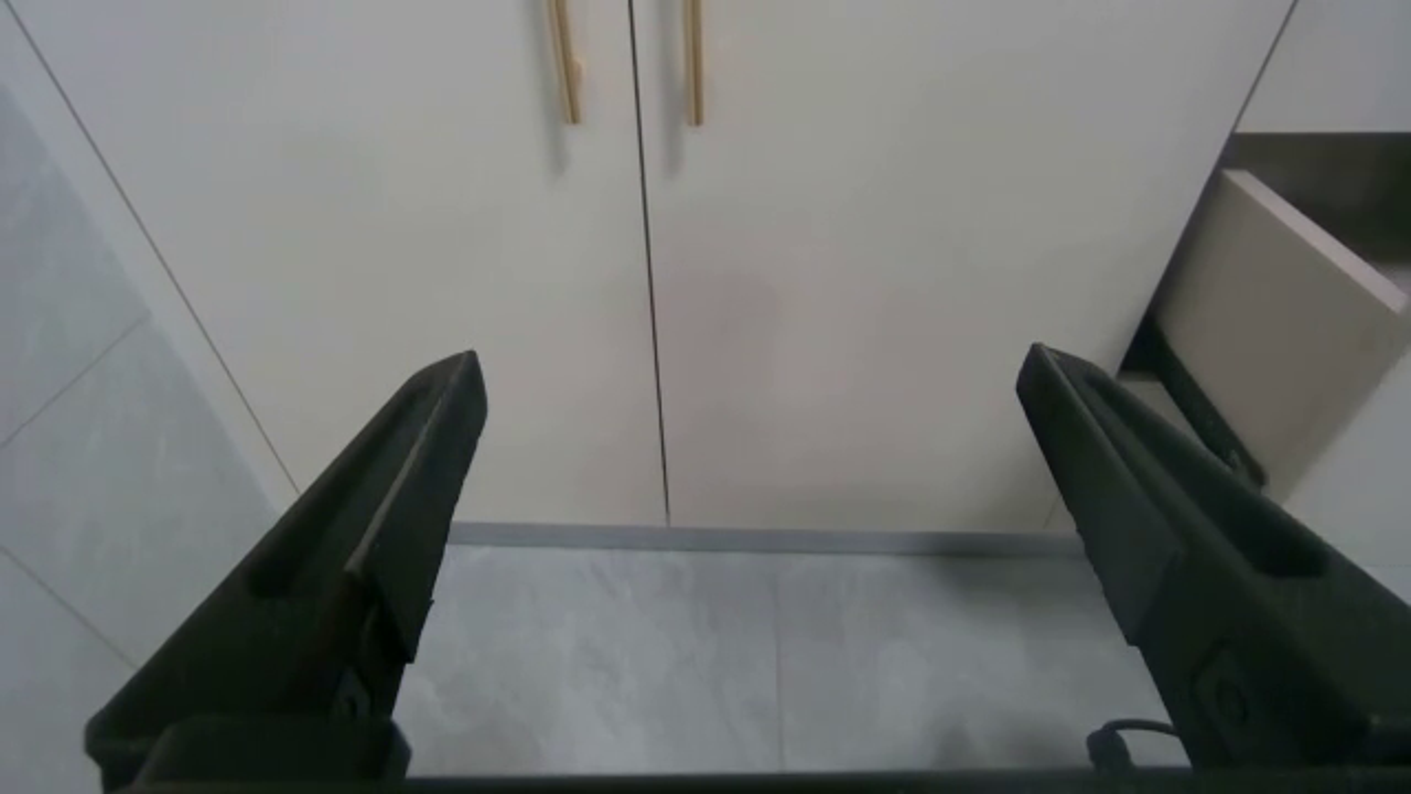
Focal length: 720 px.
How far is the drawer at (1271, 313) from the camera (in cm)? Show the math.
Real size ≈ 12.2 cm
Edges: (1210, 395), (1330, 237)
Size in the image = √((1330 − 1210)² + (395 − 237)²) = 198 px
Distance from the camera = focal length × real size / size in the image = 720 × 12.2 / 198 = 44.4 cm
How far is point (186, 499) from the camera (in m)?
0.650
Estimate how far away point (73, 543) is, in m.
0.555
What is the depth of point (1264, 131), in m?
0.455
